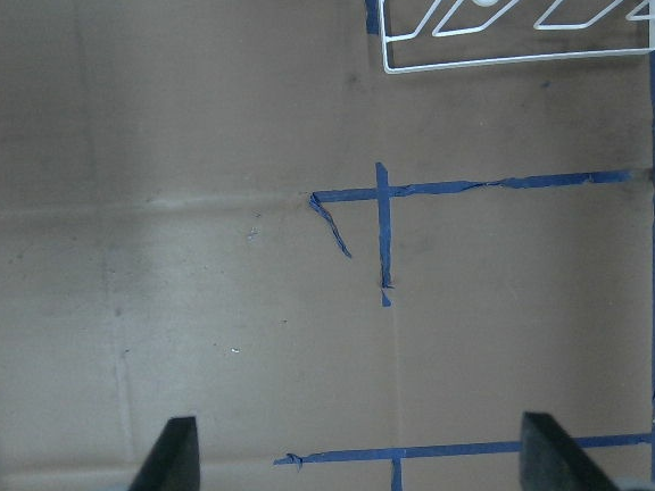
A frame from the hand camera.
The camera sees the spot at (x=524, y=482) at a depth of 14.5 cm.
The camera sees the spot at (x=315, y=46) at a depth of 44.9 cm.
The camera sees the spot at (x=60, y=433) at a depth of 49.3 cm.
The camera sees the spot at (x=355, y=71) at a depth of 45.2 cm.
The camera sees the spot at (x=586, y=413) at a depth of 48.9 cm.
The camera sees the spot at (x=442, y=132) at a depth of 45.8 cm.
